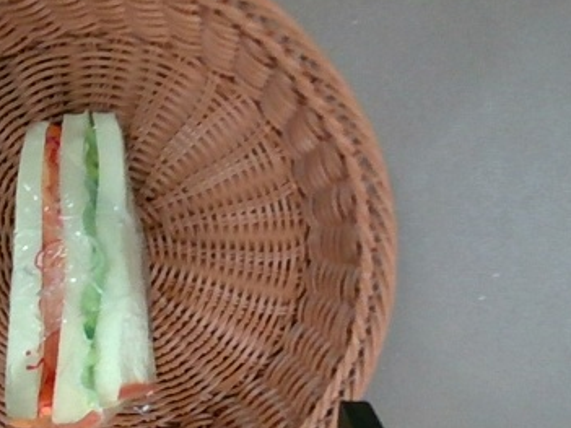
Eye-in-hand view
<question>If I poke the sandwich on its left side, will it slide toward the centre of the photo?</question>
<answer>Yes</answer>
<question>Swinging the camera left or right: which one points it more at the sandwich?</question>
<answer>Left</answer>
